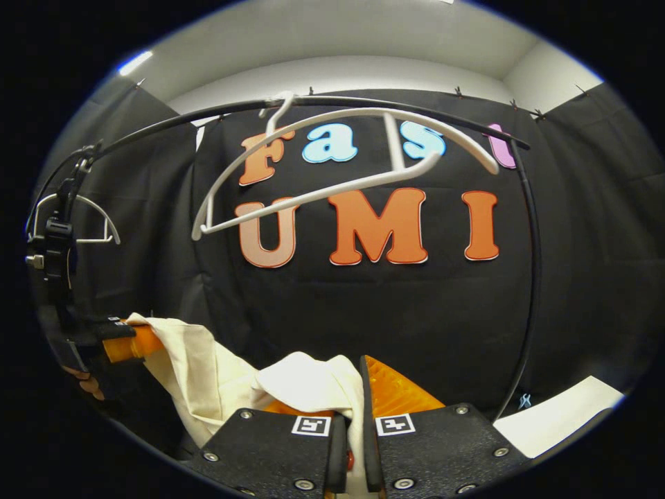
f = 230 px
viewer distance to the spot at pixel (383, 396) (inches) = 3.1
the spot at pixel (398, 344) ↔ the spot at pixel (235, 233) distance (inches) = 35.8
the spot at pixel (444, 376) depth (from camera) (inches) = 28.1
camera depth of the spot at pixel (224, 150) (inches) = 40.5
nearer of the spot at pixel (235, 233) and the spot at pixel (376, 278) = spot at pixel (376, 278)
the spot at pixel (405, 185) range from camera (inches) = 32.3
